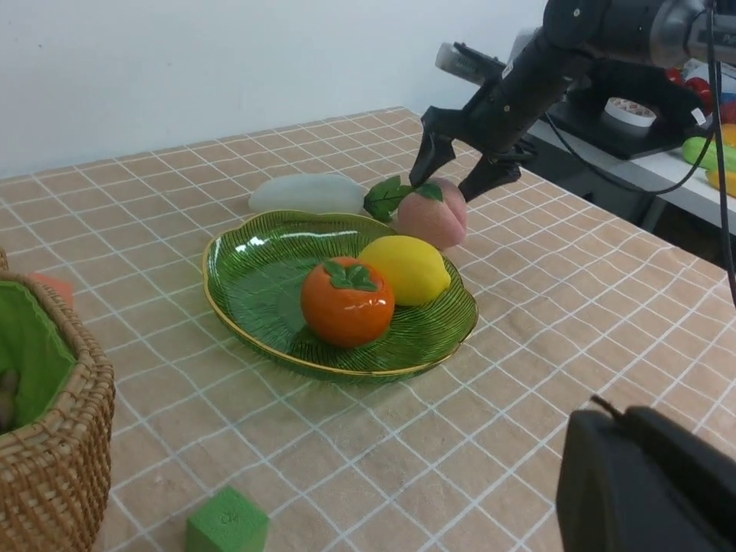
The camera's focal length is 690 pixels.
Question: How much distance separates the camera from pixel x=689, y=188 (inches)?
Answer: Around 43.0 in.

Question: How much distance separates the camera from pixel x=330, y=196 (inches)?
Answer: Around 32.2 in.

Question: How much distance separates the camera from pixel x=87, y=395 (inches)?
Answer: Around 13.8 in.

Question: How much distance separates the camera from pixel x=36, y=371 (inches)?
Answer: Around 15.5 in.

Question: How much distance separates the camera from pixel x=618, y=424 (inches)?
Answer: Around 4.3 in.

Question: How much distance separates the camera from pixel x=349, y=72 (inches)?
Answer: Around 40.7 in.

